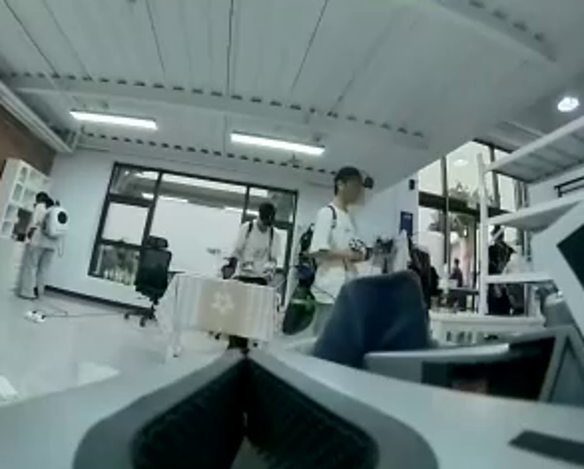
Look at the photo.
Input: Distance of the spot at pixel column 487, row 166 from the lens? Round it. Tell me briefly.
Output: 221 cm.
Input: Taking the spot at pixel column 429, row 84 as the closer one, how much farther is the spot at pixel column 439, row 120? Round it. Tell me briefly.
Output: About 64 cm further away.
Input: Could you tell me how far apart the spot at pixel column 439, row 120 and the spot at pixel column 487, row 166 really are? Round it. Tell me briefly.
Output: The distance is about 149 cm.
Input: I need to know: is the spot at pixel column 192, row 40 over 400 cm from the camera? Write 1 for yes and 0 for no.
Output: 0
